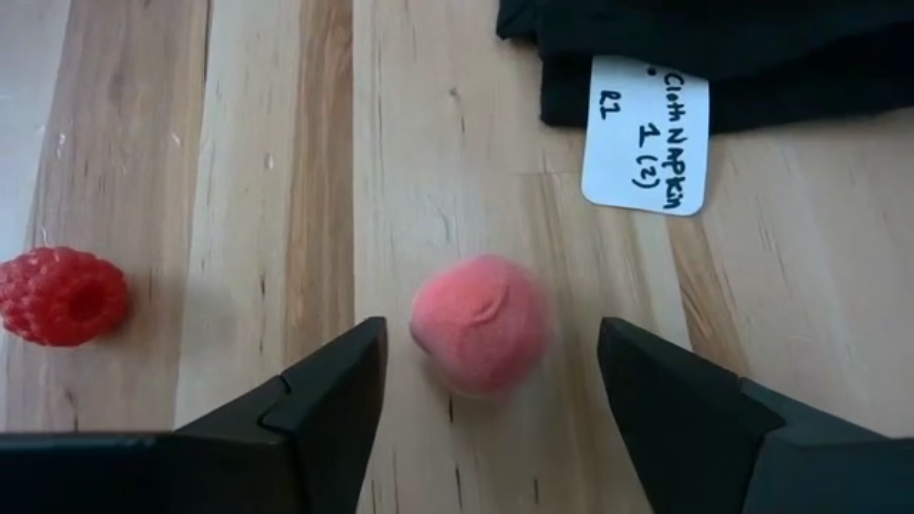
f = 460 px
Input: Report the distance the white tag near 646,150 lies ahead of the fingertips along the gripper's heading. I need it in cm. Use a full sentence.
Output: Along the gripper's pointing direction, the white tag near 646,150 lies ahead of the fingertips by 4.1 centimetres.
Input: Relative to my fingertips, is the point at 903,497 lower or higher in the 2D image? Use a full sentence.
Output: The point at 903,497 is lower in the 2D image.
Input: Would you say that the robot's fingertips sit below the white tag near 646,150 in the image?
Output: Yes.
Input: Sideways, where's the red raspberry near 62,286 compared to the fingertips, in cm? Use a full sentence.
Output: I need to move sideways to line up with the red raspberry near 62,286, and the move is 10.0 centimetres left.
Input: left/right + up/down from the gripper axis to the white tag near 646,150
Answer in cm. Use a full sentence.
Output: The alignment correction needed for the white tag near 646,150 in gripper coordinates is 4.4 centimetres right and 4.0 centimetres up.
